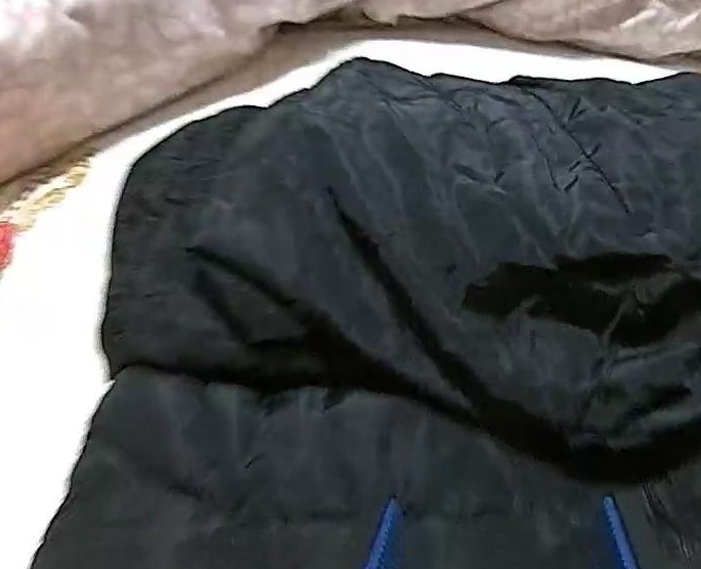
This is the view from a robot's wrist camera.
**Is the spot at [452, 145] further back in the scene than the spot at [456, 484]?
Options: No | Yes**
Yes

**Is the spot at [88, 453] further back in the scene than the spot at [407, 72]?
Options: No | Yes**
No

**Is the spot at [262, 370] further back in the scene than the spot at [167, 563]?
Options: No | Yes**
Yes

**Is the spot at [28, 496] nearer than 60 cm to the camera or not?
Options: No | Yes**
Yes

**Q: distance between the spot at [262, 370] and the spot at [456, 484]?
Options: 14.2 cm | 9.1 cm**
9.1 cm

